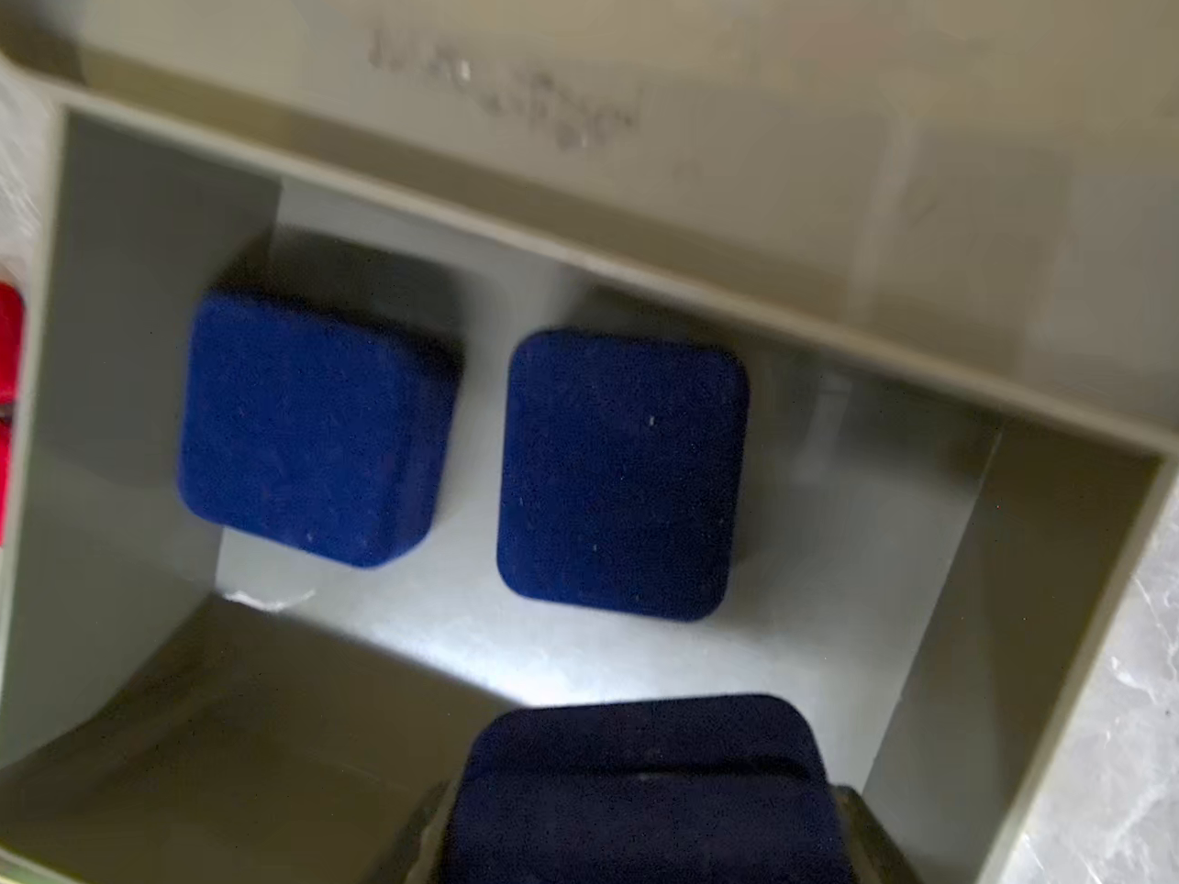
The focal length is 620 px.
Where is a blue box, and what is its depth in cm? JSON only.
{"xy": [316, 399], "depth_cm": 14.1}
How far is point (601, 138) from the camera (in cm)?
9.4
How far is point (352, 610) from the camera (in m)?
0.17
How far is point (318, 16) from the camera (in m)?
0.10
